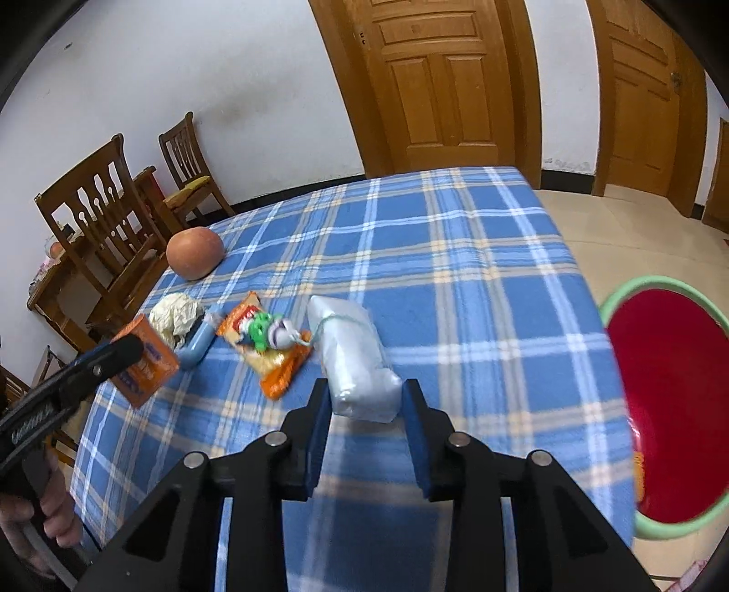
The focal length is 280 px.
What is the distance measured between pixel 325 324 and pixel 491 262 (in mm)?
143

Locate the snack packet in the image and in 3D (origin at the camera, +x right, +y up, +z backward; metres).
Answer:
[269, 364], at (-0.062, -0.031, -0.173)

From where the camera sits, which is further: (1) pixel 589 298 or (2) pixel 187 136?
(2) pixel 187 136

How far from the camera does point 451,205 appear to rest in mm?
263

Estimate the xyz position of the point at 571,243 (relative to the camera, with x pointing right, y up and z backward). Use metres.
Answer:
(0.876, 0.311, -0.923)

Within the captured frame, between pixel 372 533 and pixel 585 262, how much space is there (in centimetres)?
118.3

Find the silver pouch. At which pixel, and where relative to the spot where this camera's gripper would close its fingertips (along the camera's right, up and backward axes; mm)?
(351,351), offset (-7, 21, 9)

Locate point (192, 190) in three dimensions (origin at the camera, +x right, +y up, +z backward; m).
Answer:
(-1.049, 0.764, -1.333)

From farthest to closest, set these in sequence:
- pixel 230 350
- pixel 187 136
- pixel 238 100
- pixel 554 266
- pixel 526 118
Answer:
pixel 187 136 → pixel 238 100 → pixel 526 118 → pixel 230 350 → pixel 554 266

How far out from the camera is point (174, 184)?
1.551 meters

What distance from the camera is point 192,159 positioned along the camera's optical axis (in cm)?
135.2

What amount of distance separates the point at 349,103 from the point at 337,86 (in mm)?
112

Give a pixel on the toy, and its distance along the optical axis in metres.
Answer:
(267, 330), 0.165 metres

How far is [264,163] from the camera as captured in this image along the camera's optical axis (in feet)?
4.796

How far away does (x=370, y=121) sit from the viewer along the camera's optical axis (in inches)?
49.44

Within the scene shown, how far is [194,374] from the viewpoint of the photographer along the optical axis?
211mm

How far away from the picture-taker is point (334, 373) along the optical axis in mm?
115

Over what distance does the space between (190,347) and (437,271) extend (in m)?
0.220

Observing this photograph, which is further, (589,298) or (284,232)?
(284,232)

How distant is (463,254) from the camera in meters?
0.214
